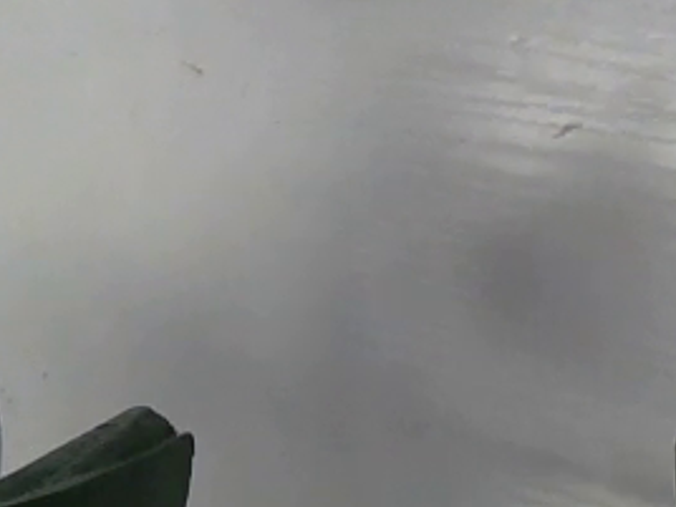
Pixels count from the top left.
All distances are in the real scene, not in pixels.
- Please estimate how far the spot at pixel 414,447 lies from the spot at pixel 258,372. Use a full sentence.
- From the spot at pixel 414,447 to the spot at pixel 258,372 it is 49 millimeters.
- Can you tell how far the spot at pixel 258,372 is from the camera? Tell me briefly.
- The depth of the spot at pixel 258,372 is 257 millimeters.
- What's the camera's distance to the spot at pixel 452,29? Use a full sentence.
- The distance between the camera and the spot at pixel 452,29 comes out to 229 millimeters.
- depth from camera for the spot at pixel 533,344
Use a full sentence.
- In this image, the depth of the spot at pixel 533,344 is roughly 215 millimeters.
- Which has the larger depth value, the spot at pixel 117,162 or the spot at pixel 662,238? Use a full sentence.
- As for the spot at pixel 117,162 and the spot at pixel 662,238, the farther away is the spot at pixel 117,162.
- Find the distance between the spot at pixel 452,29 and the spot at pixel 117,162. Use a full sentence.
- distance from the spot at pixel 452,29 to the spot at pixel 117,162 is roughly 108 millimeters
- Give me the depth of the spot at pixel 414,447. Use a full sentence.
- From where the picture was taken, the spot at pixel 414,447 is about 231 millimeters away.
